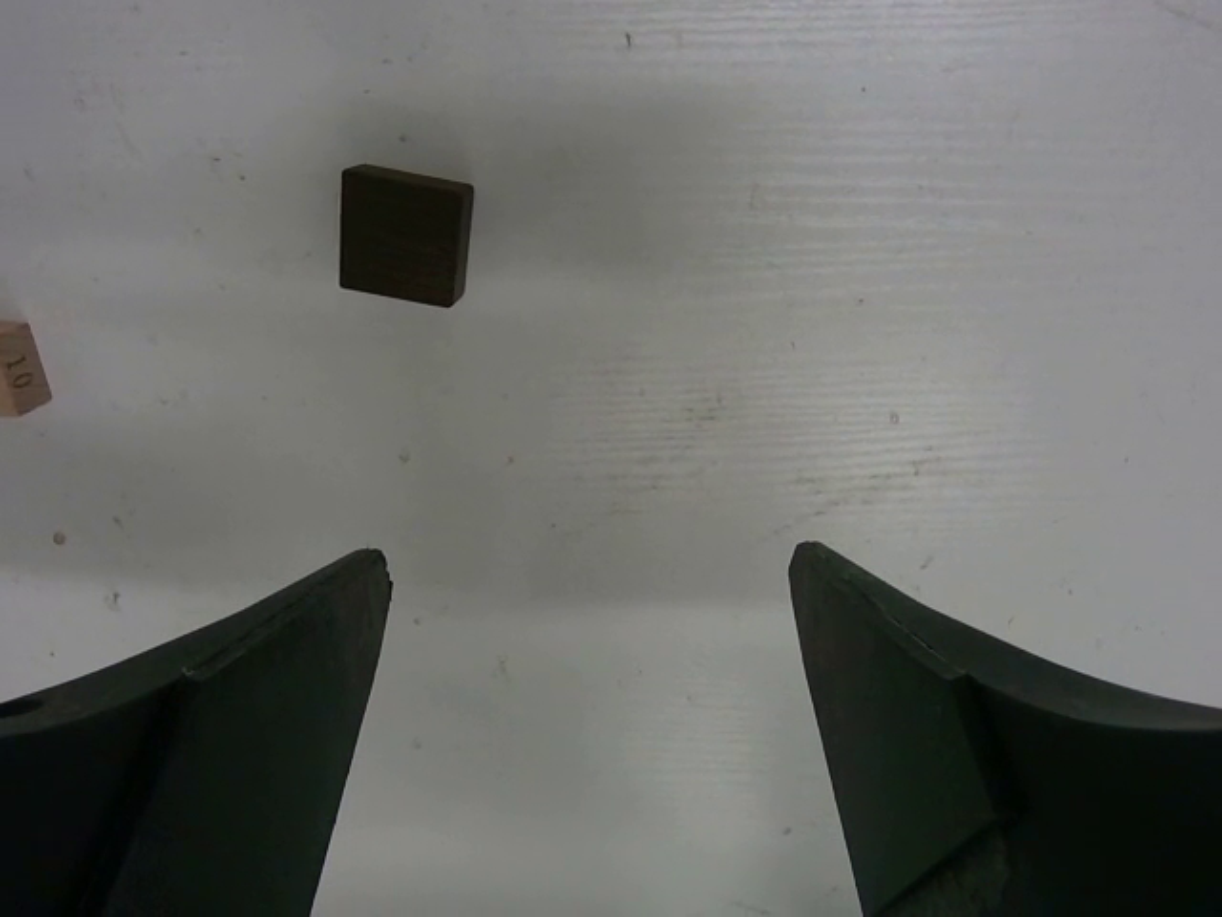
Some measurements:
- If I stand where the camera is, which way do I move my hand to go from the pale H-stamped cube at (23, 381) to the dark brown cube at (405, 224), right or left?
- Right.
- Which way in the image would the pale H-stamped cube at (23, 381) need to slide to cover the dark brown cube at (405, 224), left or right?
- Right.
